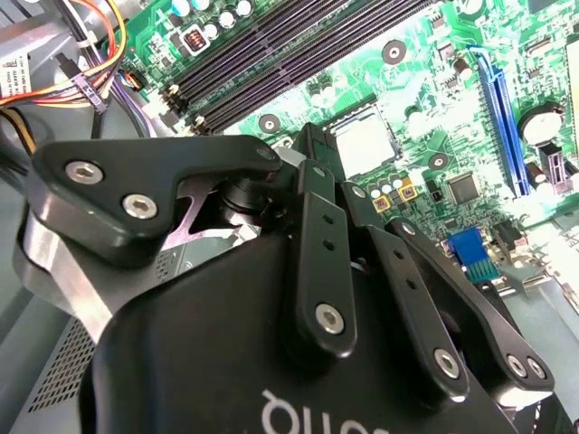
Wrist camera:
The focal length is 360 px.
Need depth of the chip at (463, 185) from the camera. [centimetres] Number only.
23.0
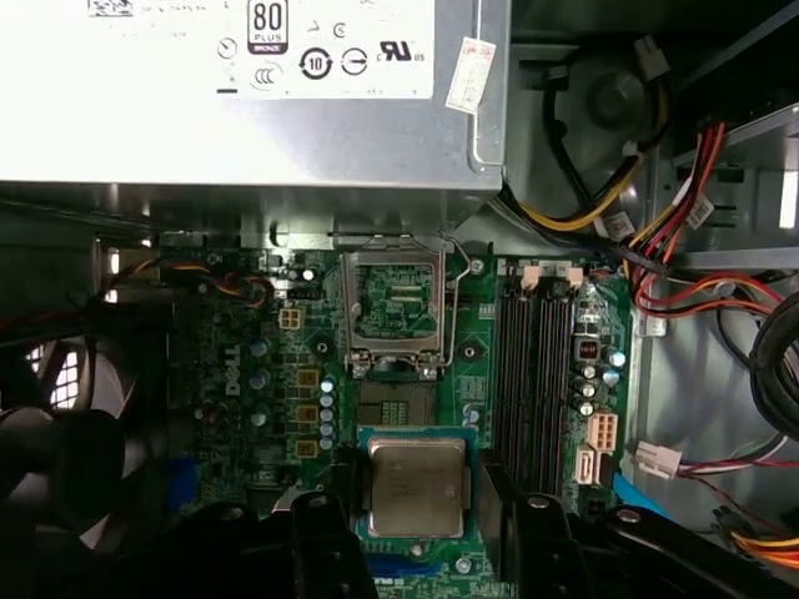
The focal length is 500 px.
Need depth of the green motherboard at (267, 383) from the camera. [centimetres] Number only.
25.4
